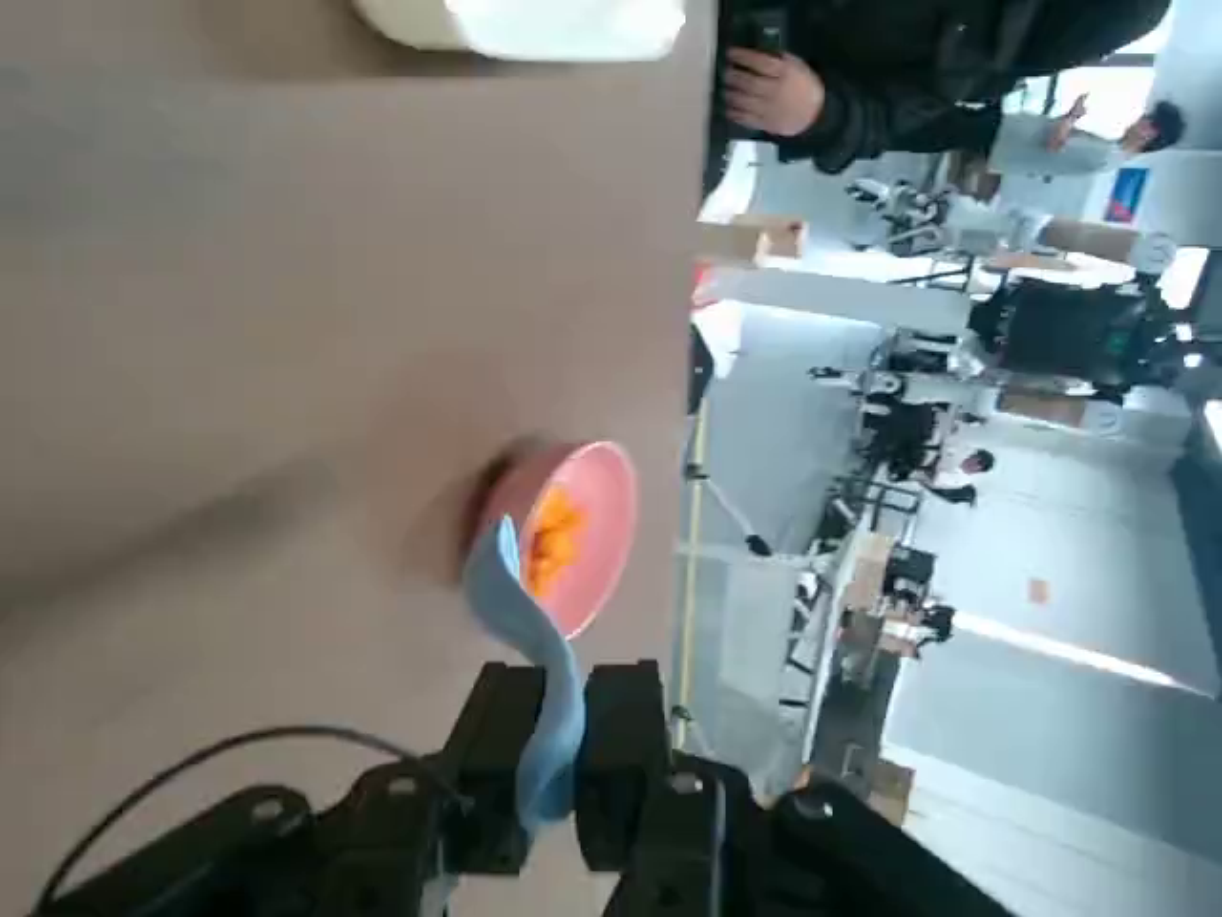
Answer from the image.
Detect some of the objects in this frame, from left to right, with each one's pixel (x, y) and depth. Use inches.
- orange food piece: [560, 522], 20.1 in
- pink bowl: [598, 476], 20.2 in
- cardboard box: [749, 237], 82.1 in
- cardboard box: [863, 591], 102.2 in
- cardboard box: [888, 795], 120.3 in
- cardboard box: [1062, 409], 78.9 in

